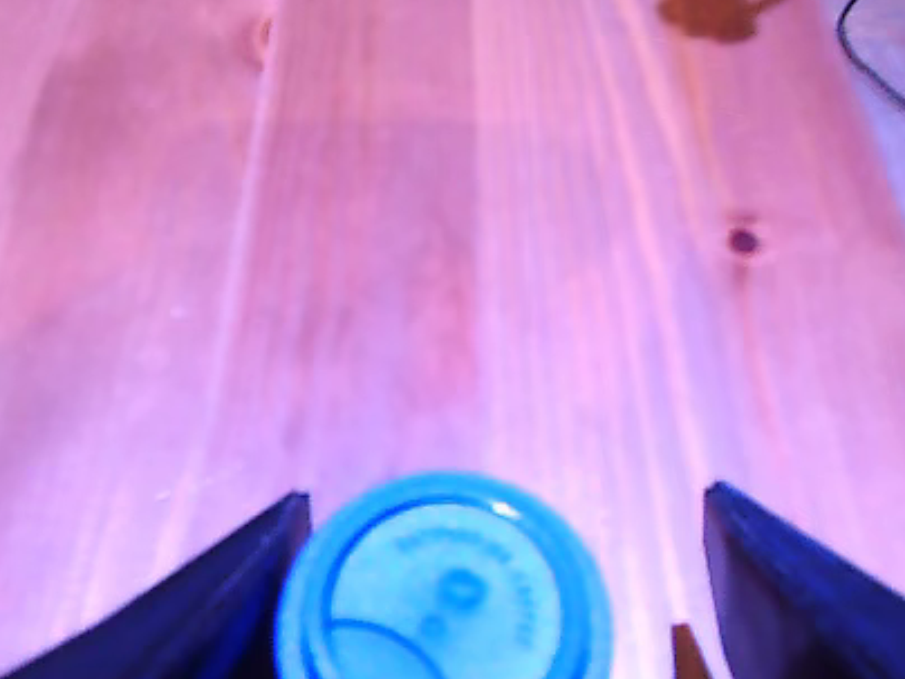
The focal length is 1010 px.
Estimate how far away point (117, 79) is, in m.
0.220
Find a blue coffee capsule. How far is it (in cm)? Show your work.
Position in the image: (446, 637)
Edges: (274, 643), (610, 643)
Size in pixels = 610 − 274 = 336 px
Physical size ≈ 3.3 cm
Distance from the camera = focal length × physical size / size in pixels = 1010 × 3.3 / 336 = 9.9 cm
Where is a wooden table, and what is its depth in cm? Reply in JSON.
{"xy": [301, 153], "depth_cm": 20.8}
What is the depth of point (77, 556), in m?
0.153
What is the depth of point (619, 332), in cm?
18.3
